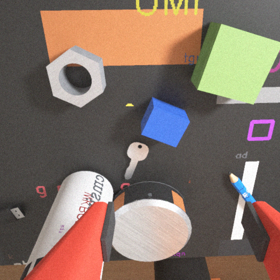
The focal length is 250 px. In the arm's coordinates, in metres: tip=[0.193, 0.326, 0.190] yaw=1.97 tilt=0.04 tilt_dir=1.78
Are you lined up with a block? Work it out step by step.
Block: pixel (164, 122)
Spot straight below the gripper: (160, 116)
Gap right in the picture ≈ 0.003 m
Gap up in the picture ≈ -0.005 m
Picture right, in the arm's axes = (cos(yaw), sin(yaw)) = (cos(1.97), sin(1.97)) = (-0.389, 0.921)
Picture up, in the arm's axes = (-sin(yaw), cos(yaw)) = (-0.921, -0.389)
Move = gap right × picture right + gap up × picture up = 0.003 × (-0.389, 0.921) + (-0.005) × (-0.921, -0.389) = (0.003, 0.005) m
New position = tip + move = (0.193, 0.326) + (0.003, 0.005) = (0.196, 0.331) m
Distance to move = √(0.003² + 0.005²) = 0.006 m
Lined up (within 0.02 m)? 0.006 < 0.02, so yes
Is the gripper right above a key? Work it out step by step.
Key: pixel (135, 156)
Spot straight below the gripper: (160, 116)
Gap right in the picture ≈ -0.021 m
Gap up in the picture ≈ -0.051 m
Picture right, in the arm's axes = (cos(yaw), sin(yaw)) = (cos(1.97), sin(1.97)) = (-0.389, 0.921)
Picture up, in the arm's axes = (-sin(yaw), cos(yaw)) = (-0.921, -0.389)
Move = gap right × picture right + gap up × picture up = -0.021 × (-0.389, 0.921) + (-0.051) × (-0.921, -0.389) = (0.055, 0.000) m
New position = tip + move = (0.193, 0.326) + (0.055, 0.000) = (0.248, 0.326) m
Distance to move = √(0.055² + 0.000²) = 0.055 m
Lined up (within 0.02 m)? 0.055 ≥ 0.02, so no
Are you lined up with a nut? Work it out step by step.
Nut: pixel (66, 87)
Spot straight below the gripper: (160, 116)
Gap right in the picture ≈ -0.074 m
Gap up in the picture ≈ 0.022 m
Picture right, in the arm's axes = (cos(yaw), sin(yaw)) = (cos(1.97), sin(1.97)) = (-0.389, 0.921)
Picture up, in the arm's axes = (-sin(yaw), cos(yaw)) = (-0.921, -0.389)
Move = gap right × picture right + gap up × picture up = -0.074 × (-0.389, 0.921) + 0.022 × (-0.921, -0.389) = (0.009, -0.077) m
New position = tip + move = (0.193, 0.326) + (0.009, -0.077) = (0.202, 0.249) m
Distance to move = √(0.009² + (-0.077)²) = 0.078 m
Lined up (within 0.02 m)? 0.078 ≥ 0.02, so no
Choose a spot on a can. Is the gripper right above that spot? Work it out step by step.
Can: pixel (68, 211)
Spot straight below the gripper: (160, 116)
Gap right in the picture ≈ -0.074 m
Gap up in the picture ≈ -0.064 m
Picture right, in the arm's axes = (cos(yaw), sin(yaw)) = (cos(1.97), sin(1.97)) = (-0.389, 0.921)
Picture up, in the arm's axes = (-sin(yaw), cos(yaw)) = (-0.921, -0.389)
Move = gap right × picture right + gap up × picture up = -0.074 × (-0.389, 0.921) + (-0.064) × (-0.921, -0.389) = (0.088, -0.043) m
New position = tip + move = (0.193, 0.326) + (0.088, -0.043) = (0.281, 0.283) m
Distance to move = √(0.088² + (-0.043)²) = 0.098 m
Lined up (within 0.02 m)? 0.098 ≥ 0.02, so no
